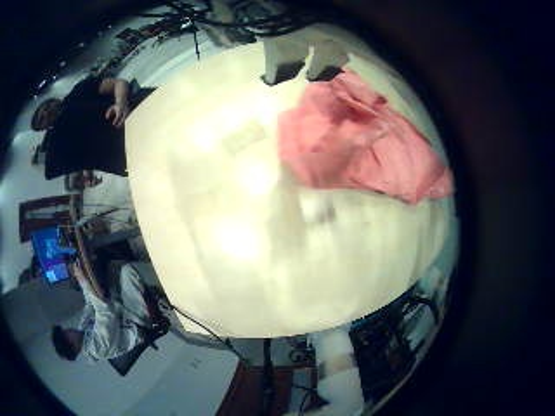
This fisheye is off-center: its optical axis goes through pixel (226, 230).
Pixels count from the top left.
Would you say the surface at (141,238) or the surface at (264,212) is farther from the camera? The surface at (141,238)
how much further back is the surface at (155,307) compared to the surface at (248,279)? 64.3cm
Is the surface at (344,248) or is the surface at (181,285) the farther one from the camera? The surface at (181,285)
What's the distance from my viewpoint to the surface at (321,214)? 17.9cm
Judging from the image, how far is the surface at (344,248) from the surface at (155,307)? 122.5cm
